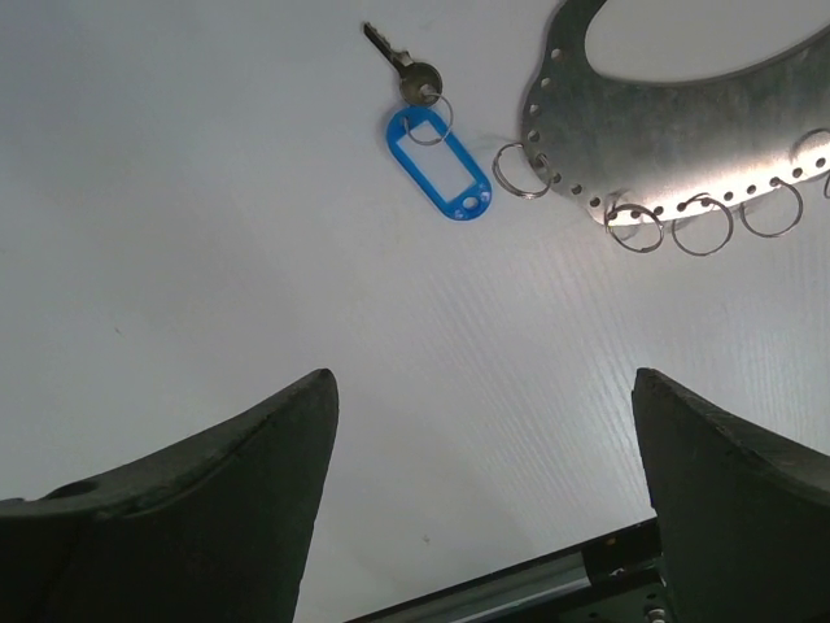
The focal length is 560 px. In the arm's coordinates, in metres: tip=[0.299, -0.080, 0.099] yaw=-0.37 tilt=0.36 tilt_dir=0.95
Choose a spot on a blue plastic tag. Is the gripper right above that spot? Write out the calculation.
Blue plastic tag: pixel (462, 208)
Going straight down, the gripper lands at: (465, 245)
Error right in the image ≈ -0.001 m
Error up in the image ≈ 0.016 m
Image right, in the arm's axes = (cos(yaw), sin(yaw)) = (cos(-0.37), sin(-0.37)) = (0.932, -0.362)
Image up, in the arm's axes = (-sin(yaw), cos(yaw)) = (0.362, 0.932)
Move = error right * image right + error up * image up = -0.001 * (0.932, -0.362) + 0.016 * (0.362, 0.932) = (0.005, 0.015) m
Target = tip + move = (0.299, -0.080) + (0.005, 0.015) = (0.304, -0.065) m
Distance to move = sqrt(0.005^2 + 0.015^2) = 0.016 m
Lined up (within 0.02 m)? 0.016 < 0.02, so yes
